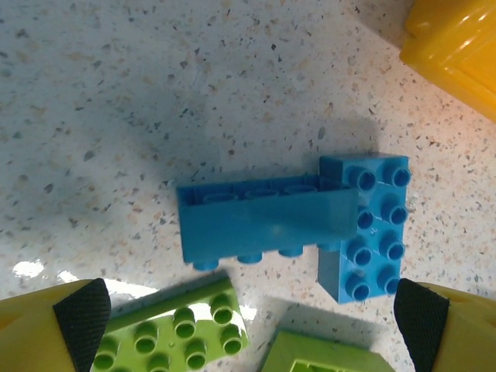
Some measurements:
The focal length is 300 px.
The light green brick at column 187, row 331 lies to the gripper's left.
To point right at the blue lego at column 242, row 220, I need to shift 3 mm left and 18 mm up.
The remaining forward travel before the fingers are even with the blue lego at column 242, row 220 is 15 mm.
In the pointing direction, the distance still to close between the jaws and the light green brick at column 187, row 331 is 15 mm.
